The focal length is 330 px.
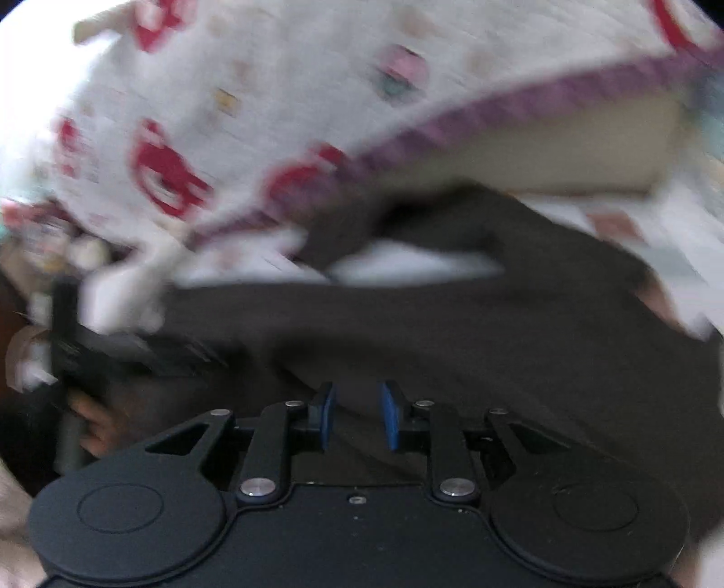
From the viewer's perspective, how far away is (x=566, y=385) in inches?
9.03

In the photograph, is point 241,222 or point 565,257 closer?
point 565,257

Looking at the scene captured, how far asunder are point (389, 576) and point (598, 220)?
1.542 feet

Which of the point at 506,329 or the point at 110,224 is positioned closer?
the point at 506,329

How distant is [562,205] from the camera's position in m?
0.39

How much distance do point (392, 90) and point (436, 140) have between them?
91 mm

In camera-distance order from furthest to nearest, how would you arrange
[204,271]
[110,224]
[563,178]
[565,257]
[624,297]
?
[110,224] > [204,271] > [563,178] > [565,257] > [624,297]

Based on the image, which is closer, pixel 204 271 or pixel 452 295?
pixel 452 295

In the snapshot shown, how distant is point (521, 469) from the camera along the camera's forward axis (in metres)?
0.06

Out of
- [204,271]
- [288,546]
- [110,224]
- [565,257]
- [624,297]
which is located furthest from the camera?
[110,224]

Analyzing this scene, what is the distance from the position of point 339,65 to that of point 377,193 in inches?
7.69

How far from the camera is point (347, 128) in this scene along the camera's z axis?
443 mm

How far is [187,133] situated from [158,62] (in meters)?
0.17

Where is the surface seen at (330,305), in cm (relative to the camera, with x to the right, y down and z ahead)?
(-3.1, -1.1, 39.3)

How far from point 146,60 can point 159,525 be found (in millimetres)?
748

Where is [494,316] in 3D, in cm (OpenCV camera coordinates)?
(12.7, 0.2, 29.8)

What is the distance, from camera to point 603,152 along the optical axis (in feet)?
1.10

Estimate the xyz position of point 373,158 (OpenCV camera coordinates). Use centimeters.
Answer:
(2.5, -23.0, 46.6)

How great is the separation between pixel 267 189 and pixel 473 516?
2.008 feet

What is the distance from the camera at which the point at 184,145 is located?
543 millimetres

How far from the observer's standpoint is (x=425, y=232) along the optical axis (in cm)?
42.7

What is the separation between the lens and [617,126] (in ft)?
0.98

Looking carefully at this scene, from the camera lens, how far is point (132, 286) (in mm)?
546
